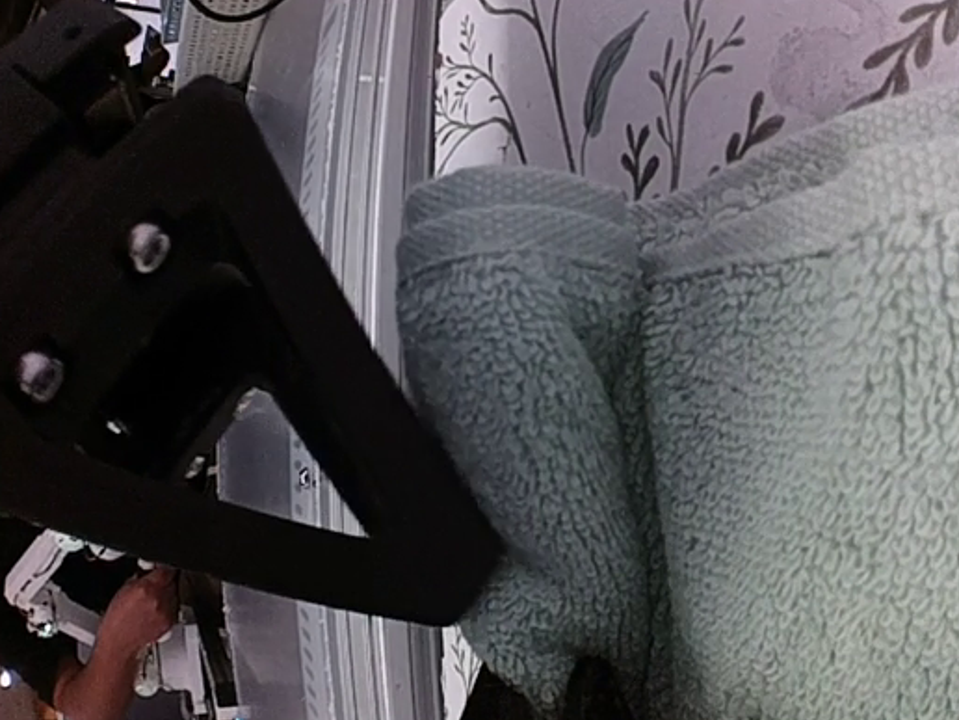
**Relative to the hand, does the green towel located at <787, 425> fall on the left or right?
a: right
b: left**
a: right

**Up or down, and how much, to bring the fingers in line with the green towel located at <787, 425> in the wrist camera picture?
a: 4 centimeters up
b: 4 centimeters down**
a: 4 centimeters up

